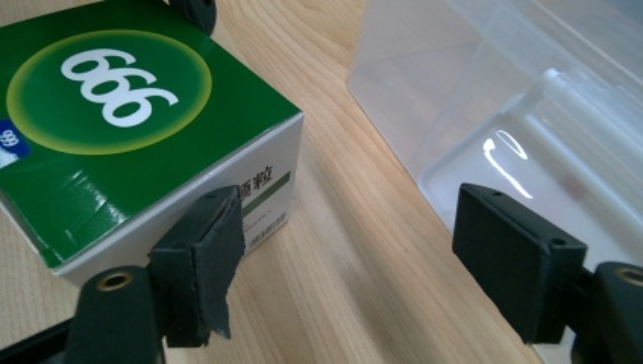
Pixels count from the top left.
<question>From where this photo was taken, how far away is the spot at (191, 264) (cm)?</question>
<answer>Roughly 6.1 cm from the viewpoint.</answer>
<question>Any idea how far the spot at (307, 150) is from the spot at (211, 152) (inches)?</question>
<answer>Roughly 4.1 in.</answer>
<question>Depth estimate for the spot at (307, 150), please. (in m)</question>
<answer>Close to 0.192 m.</answer>
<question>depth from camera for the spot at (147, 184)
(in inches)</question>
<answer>Looks like 3.2 in.</answer>
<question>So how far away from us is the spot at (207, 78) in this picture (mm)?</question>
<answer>Estimated at 104 mm.</answer>
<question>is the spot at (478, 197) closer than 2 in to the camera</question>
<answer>no</answer>
